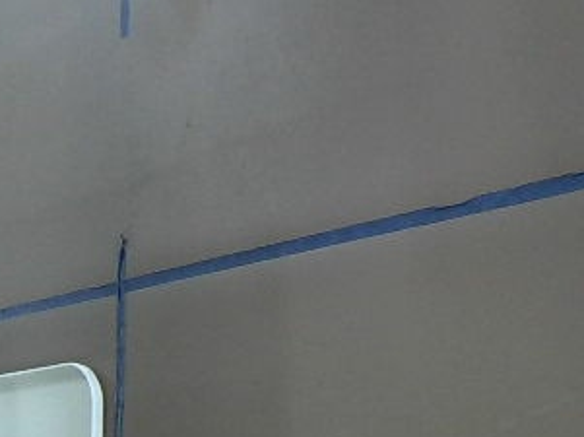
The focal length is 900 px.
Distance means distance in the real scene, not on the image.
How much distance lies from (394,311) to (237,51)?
0.792 ft

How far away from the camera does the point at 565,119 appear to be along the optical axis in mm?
468

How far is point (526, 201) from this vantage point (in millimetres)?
475

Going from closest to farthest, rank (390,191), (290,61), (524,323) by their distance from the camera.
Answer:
(524,323) → (390,191) → (290,61)

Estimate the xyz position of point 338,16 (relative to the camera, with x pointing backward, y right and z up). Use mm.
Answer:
(-595, 31, 132)

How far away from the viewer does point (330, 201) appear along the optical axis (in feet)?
1.876

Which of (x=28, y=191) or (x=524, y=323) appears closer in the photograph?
(x=524, y=323)

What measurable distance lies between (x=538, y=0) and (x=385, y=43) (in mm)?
106

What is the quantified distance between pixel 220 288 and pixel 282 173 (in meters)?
0.092

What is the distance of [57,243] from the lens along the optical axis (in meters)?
0.771

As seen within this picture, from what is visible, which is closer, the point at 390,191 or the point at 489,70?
the point at 489,70

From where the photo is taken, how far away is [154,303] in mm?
672

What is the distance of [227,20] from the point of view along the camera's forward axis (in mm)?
670

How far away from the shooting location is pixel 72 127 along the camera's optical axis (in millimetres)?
785

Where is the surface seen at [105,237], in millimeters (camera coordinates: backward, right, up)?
(-727, -146, -16)

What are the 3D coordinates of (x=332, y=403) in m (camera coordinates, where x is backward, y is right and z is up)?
(-0.542, 0.025, -0.112)

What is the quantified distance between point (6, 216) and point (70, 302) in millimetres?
136

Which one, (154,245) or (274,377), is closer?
(274,377)

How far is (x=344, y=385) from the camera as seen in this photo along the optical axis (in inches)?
21.21

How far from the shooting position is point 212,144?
0.659 metres

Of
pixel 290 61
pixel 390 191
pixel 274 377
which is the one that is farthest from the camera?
pixel 290 61

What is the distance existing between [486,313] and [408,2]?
20.3 cm

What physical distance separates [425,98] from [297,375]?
0.190 m
